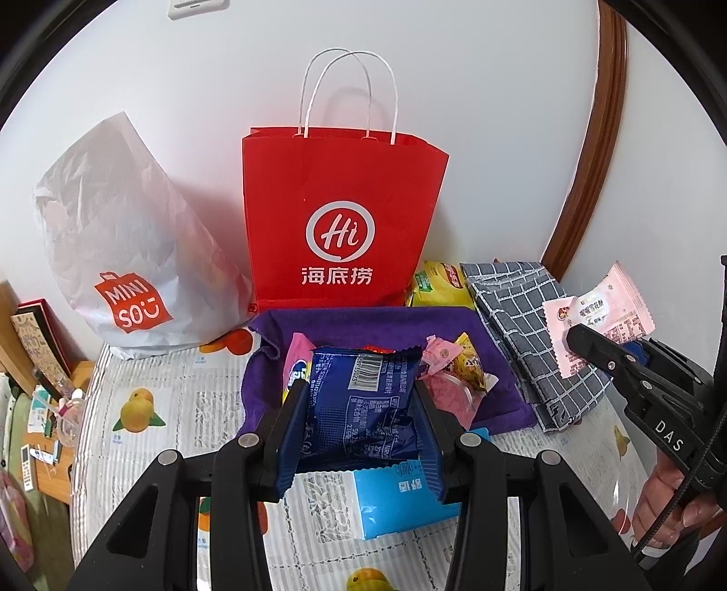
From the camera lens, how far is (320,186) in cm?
27.8

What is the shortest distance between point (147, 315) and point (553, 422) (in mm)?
559

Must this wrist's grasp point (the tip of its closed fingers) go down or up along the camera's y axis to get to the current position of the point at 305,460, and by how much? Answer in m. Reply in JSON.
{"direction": "down", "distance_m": 0.024}

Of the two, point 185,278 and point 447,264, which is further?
point 447,264

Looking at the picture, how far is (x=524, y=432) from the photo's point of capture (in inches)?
12.58

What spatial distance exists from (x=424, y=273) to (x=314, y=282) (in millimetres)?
201

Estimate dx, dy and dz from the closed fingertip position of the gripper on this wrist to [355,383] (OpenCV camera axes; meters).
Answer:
(-0.001, -0.007, -0.018)

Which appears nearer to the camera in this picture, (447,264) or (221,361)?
(221,361)

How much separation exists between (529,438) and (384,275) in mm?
314

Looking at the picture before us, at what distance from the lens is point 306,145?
0.242m

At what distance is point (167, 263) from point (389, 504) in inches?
12.44

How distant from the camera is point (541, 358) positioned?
0.389 m

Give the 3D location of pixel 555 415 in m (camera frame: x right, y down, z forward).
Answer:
(0.274, 0.138, 0.300)

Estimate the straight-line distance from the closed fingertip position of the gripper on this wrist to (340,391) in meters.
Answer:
0.022

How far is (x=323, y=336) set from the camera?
401mm

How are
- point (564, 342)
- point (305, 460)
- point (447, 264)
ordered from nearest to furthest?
point (305, 460), point (564, 342), point (447, 264)

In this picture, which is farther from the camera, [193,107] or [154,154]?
[154,154]

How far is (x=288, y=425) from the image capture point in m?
0.085

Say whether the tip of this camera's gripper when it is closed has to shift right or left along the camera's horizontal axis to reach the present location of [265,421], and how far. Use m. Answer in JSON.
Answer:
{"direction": "left", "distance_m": 0.032}

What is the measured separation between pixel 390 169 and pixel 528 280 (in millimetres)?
392

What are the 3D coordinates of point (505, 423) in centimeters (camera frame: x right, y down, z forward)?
(18.9, 13.8, 30.2)

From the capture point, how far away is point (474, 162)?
0.412 metres

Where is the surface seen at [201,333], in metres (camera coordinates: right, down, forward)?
(-0.212, 0.025, 0.339)

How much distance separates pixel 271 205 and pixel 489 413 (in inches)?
14.61

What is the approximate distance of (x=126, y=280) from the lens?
232 mm

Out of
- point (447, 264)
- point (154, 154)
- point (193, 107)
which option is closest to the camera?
point (193, 107)

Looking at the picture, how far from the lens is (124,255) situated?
0.664 feet
